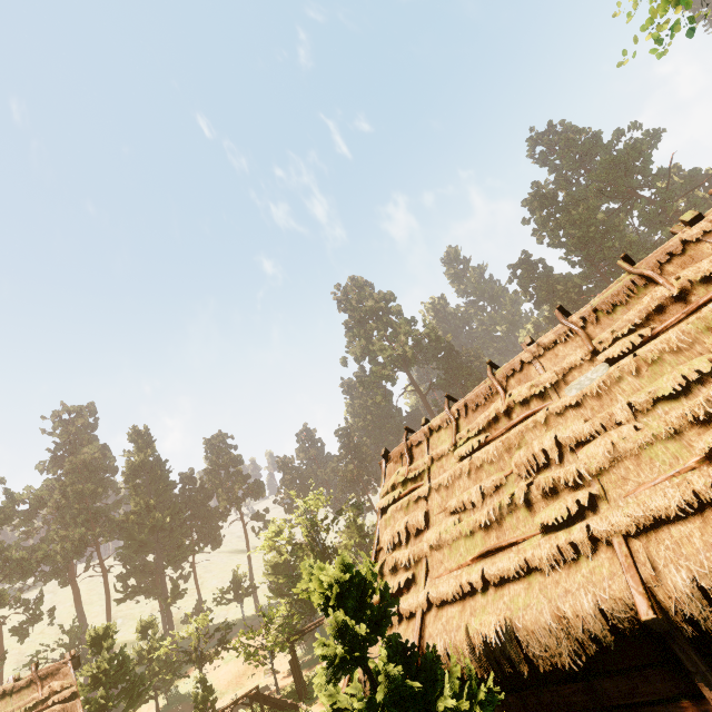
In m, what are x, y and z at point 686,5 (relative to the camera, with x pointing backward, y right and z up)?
(-5.18, 4.81, 5.10)

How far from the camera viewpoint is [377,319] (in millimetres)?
69625

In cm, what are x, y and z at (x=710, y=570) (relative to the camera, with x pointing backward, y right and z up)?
(-407, 406, -245)

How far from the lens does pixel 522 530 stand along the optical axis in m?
6.45

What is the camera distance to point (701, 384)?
17.9 ft

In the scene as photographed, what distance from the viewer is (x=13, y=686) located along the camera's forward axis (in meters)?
16.3

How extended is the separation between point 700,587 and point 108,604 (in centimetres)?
6215

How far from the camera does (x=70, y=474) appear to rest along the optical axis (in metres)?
52.3

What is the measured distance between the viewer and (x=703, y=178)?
65062 millimetres

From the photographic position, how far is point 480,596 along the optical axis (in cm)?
630

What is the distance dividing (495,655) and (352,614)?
2.43 metres

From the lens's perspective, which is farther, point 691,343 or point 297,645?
point 297,645

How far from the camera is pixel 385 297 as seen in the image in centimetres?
7012

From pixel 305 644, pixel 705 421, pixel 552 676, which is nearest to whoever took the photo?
pixel 705 421

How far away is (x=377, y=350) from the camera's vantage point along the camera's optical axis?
65.1 metres

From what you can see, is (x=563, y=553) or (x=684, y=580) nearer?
(x=684, y=580)

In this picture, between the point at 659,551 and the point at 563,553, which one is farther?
the point at 563,553

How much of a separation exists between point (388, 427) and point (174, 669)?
150ft

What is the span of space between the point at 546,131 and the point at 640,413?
83.0 m

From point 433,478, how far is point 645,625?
5.32m

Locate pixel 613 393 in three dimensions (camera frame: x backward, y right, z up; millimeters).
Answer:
(-6578, 4759, -689)

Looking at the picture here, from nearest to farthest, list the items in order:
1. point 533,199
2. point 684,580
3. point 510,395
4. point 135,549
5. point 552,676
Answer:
point 684,580 → point 552,676 → point 510,395 → point 135,549 → point 533,199

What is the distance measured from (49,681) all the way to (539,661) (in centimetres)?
2347
